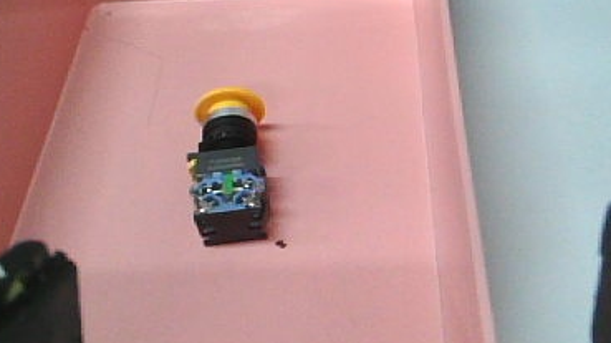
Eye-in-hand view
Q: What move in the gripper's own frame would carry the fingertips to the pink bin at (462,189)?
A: Right 50 mm, then down 76 mm, then forward 168 mm
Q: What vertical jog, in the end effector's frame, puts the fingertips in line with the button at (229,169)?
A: Down 118 mm
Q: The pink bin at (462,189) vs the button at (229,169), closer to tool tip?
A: The pink bin
